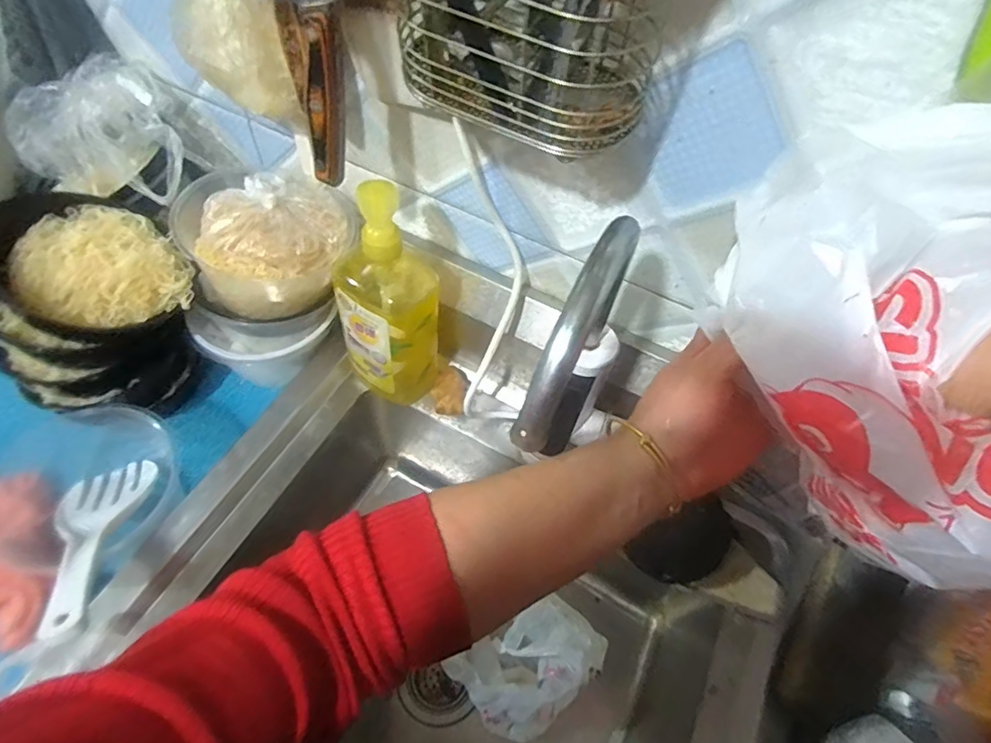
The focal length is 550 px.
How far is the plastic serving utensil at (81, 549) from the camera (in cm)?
49.9
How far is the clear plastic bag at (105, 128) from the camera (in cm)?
59.2
